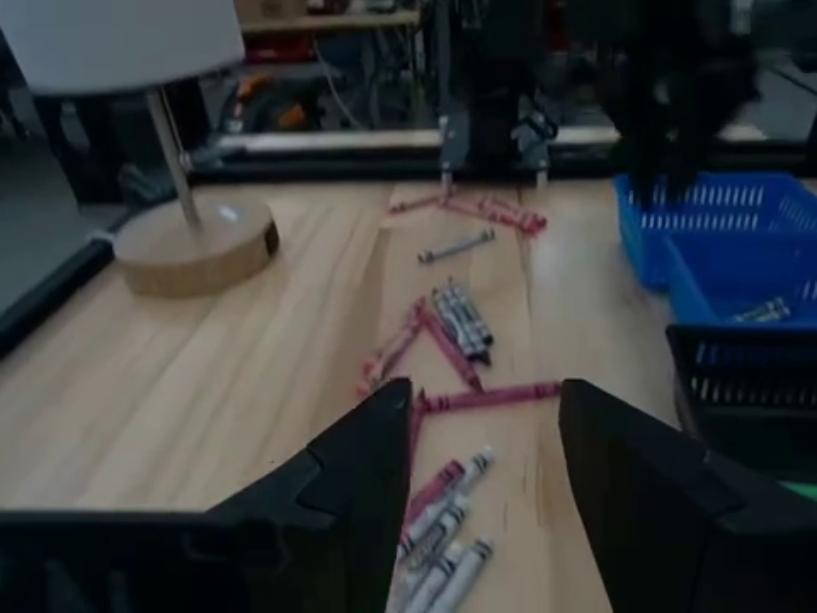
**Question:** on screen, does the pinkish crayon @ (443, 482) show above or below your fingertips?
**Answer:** below

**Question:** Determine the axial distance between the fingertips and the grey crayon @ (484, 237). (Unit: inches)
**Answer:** approx. 16.3 inches

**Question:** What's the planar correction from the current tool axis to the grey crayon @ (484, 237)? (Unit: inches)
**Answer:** right by 1.1 inches and down by 2.2 inches

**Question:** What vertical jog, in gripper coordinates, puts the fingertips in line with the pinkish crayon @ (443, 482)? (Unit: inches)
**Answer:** down by 5.1 inches

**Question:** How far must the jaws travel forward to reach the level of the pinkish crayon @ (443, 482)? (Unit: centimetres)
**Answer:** approx. 14.5 centimetres

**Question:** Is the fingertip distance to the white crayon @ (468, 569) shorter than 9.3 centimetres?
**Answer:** no

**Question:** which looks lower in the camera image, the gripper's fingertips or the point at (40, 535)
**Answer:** the point at (40, 535)

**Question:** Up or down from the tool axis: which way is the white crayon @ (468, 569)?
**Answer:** down

